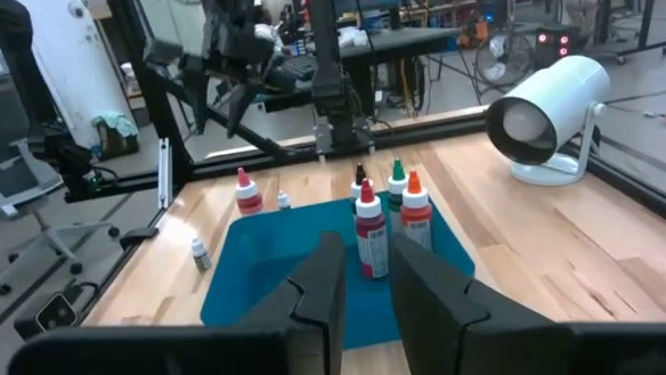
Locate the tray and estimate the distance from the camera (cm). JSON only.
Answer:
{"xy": [364, 283], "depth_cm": 43.7}

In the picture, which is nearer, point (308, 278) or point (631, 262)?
point (308, 278)

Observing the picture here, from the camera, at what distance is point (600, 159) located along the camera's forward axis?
0.56 meters

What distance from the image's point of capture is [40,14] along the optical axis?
3333 mm

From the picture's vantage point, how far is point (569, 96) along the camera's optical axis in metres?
0.50

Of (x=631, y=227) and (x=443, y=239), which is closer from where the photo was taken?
(x=443, y=239)

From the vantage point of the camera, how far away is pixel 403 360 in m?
0.34

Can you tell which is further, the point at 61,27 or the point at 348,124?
the point at 61,27

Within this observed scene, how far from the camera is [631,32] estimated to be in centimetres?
388.8

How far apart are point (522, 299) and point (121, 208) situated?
3.14 metres

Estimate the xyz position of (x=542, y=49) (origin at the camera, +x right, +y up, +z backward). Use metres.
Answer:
(2.064, 1.362, -3.614)

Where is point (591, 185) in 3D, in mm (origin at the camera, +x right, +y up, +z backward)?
(375, 3, -536)

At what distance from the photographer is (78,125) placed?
370.0 cm

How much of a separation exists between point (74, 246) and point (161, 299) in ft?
8.28

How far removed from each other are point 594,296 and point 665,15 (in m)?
5.71

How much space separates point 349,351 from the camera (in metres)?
0.35

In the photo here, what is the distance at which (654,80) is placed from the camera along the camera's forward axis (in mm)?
3328

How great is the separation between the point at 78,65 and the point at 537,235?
14.617 ft
